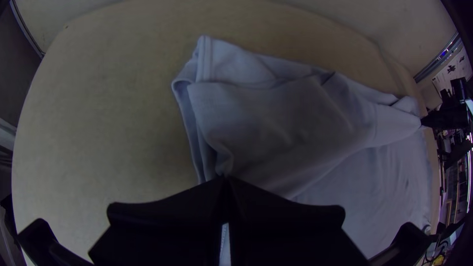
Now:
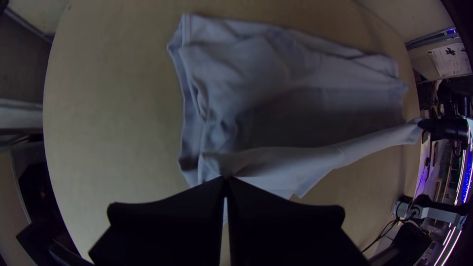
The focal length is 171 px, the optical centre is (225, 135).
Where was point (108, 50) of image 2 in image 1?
[90, 84]
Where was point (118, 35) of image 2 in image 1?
[106, 64]
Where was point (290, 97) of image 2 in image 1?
[346, 166]
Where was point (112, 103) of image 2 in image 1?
[83, 166]
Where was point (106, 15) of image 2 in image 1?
[100, 38]
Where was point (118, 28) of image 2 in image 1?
[108, 55]
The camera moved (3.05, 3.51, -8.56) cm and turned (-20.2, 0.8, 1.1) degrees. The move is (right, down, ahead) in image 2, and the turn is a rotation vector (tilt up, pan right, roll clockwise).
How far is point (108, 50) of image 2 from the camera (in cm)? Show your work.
Match in image 1: (90, 84)
Lens distortion: too large to triangulate
Depth by eye ≈ 19.4 cm
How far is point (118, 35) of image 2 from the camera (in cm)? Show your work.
Match in image 1: (106, 64)
Lens distortion: too large to triangulate
Depth by eye ≈ 19.5 cm
